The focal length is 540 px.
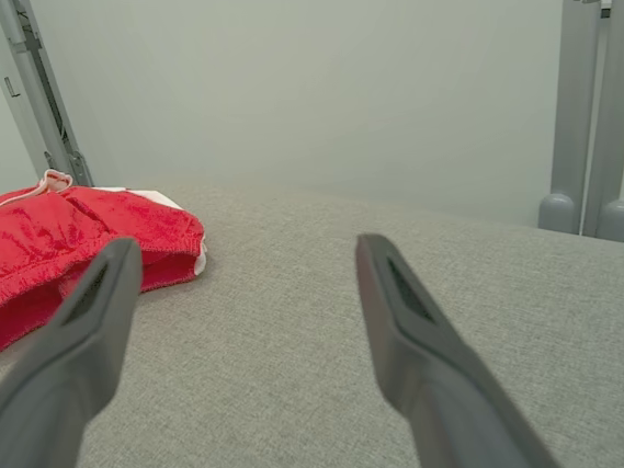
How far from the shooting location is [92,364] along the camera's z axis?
0.081 metres

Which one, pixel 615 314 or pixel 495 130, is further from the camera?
pixel 495 130

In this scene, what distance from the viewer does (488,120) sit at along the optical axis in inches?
28.19

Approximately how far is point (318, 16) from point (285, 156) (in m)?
0.237

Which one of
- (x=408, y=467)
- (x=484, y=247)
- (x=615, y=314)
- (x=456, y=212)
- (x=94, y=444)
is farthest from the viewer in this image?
(x=456, y=212)

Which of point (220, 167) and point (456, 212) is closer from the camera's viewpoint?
point (456, 212)

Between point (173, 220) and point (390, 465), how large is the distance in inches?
9.12

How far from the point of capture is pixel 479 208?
30.63 inches

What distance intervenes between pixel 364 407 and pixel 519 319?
10.8 centimetres

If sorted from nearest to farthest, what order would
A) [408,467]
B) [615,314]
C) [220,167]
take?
[408,467] < [615,314] < [220,167]

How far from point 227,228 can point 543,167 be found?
43.6cm

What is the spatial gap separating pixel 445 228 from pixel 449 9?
35.9 centimetres

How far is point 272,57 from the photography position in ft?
2.726

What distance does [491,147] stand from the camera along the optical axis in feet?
2.396

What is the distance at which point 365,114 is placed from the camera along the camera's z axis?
79.7 centimetres

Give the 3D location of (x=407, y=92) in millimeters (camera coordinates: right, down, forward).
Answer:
(127, -191, 750)

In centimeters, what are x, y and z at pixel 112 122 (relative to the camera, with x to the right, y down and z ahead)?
(-42.8, -24.1, 111.1)

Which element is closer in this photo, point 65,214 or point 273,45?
point 65,214

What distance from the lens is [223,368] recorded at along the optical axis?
0.313 metres

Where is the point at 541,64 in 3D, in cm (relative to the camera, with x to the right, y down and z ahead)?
(26.0, -19.5, 65.4)

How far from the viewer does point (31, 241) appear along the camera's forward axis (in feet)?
1.165

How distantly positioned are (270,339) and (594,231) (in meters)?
0.536

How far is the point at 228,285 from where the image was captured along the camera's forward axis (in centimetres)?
38.6
